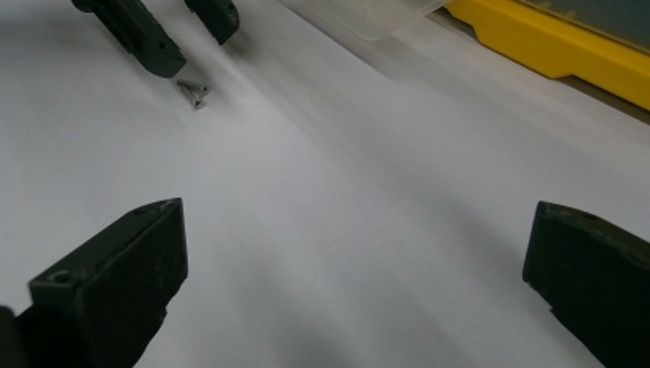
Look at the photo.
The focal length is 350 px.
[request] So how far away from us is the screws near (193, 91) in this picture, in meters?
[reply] 0.206
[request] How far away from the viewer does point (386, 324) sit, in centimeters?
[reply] 12.8
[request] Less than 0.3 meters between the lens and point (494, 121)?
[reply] Yep
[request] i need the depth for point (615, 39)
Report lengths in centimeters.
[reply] 17.8
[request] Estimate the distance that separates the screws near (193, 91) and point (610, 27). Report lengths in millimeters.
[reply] 228
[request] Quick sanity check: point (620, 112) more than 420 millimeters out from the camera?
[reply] Nope
